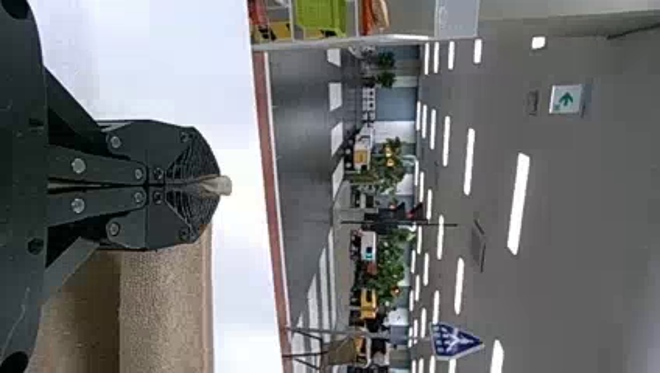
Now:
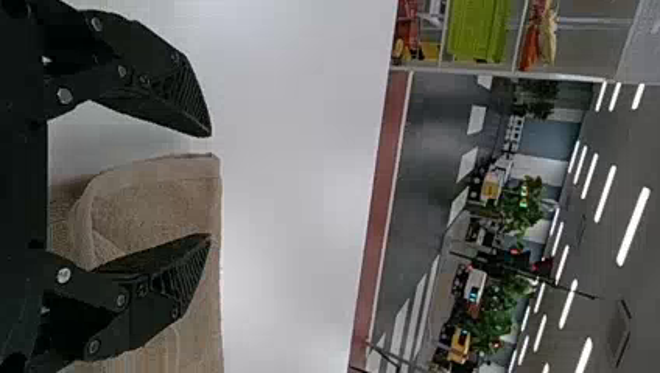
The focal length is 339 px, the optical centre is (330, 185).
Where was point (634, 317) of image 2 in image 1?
[485, 232]
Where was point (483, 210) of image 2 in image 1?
[359, 177]
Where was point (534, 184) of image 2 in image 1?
[395, 144]
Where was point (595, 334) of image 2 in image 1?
[463, 253]
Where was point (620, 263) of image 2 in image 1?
[467, 193]
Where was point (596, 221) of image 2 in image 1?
[445, 165]
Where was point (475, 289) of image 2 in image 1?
[369, 249]
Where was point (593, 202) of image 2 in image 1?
[440, 150]
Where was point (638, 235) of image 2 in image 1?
[474, 167]
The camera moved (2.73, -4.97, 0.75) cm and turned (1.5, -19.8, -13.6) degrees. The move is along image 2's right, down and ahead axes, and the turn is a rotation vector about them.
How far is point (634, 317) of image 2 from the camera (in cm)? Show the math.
Same point in image 1: (485, 232)
Lens distortion: small
Without the rotation = (485, 232) rotated by (-1.5, 19.8, 13.6) degrees = (639, 316)
Shift in x = 639 - 634 = 5 px, too small to triangulate
Estimated depth: about 429.5 cm
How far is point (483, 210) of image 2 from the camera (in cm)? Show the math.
Same point in image 1: (359, 177)
Lens distortion: small
Without the rotation = (359, 177) rotated by (-1.5, 19.8, 13.6) degrees = (485, 208)
Shift in x = 485 - 483 = 2 px, too small to triangulate
Estimated depth: about 826.2 cm
